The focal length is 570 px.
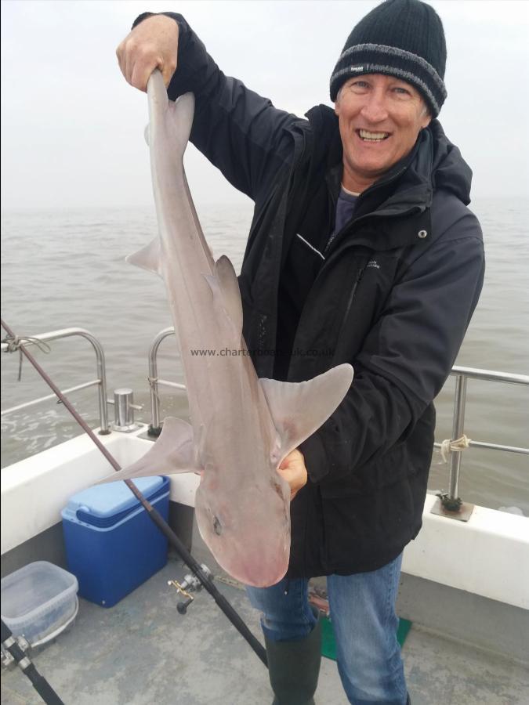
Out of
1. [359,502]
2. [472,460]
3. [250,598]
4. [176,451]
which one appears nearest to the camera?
[176,451]

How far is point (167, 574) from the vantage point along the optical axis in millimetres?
3486

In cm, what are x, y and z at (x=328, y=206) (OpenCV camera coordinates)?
(22, -51, 199)

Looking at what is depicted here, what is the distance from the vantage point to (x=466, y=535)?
272 cm

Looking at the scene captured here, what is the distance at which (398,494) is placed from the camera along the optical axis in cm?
190

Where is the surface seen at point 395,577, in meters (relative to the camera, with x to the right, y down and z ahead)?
(0.46, 0.80, 2.03)

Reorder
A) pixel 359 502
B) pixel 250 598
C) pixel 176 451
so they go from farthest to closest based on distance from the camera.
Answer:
pixel 250 598 → pixel 359 502 → pixel 176 451

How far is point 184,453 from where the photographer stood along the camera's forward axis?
1.43m

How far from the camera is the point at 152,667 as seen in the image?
2.84 meters

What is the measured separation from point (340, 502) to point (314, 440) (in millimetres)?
495

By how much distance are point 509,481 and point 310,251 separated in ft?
10.1

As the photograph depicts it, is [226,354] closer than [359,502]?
Yes

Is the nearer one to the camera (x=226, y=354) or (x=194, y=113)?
(x=226, y=354)

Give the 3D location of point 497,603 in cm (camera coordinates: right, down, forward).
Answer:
(115, 124, 283)

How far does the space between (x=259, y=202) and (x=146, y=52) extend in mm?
596

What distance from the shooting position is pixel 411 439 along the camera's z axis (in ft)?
6.21

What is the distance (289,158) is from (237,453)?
1.09 metres

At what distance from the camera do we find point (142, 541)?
10.8 feet

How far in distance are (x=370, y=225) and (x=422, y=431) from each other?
69cm

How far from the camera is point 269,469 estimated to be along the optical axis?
53.3 inches

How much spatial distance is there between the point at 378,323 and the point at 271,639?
1394 mm

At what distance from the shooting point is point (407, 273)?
1704 millimetres

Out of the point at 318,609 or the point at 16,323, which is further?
the point at 16,323
